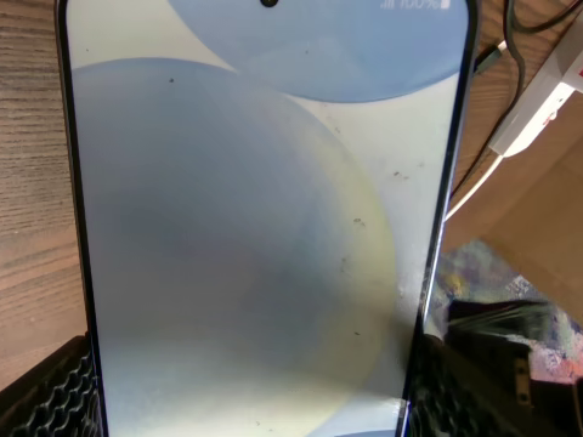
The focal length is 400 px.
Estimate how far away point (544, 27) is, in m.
0.335
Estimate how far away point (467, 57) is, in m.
0.074
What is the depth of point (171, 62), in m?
0.072
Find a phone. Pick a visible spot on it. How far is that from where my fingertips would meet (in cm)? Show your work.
Where the fingertips would meet: pixel (234, 358), depth ~ 9.5 cm
Phone: pixel (265, 111), depth ~ 7.5 cm
Ahead = object depth - fingertip depth = 7.5 - 9.5 = -2.0 cm
Right of the fingertips ~ 0.6 cm
Down from the fingertips ~ -5.4 cm
Distance = sqrt(ahead**2 + right**2 + down**2) = sqrt((-2.0)**2 + 0.6**2 + (-5.4)**2) = 5.8 cm
